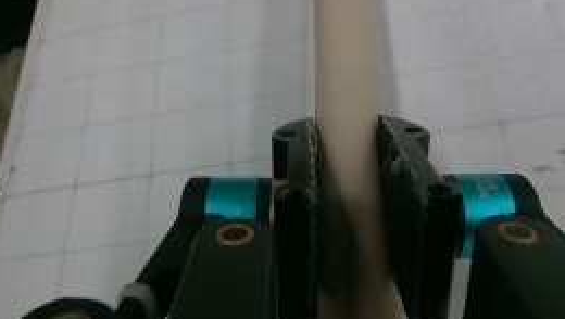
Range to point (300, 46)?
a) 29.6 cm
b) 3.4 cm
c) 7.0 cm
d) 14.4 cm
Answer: d) 14.4 cm
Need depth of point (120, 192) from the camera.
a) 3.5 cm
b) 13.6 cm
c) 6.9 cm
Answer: b) 13.6 cm
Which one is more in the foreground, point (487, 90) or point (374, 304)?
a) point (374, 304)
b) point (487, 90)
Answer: a) point (374, 304)
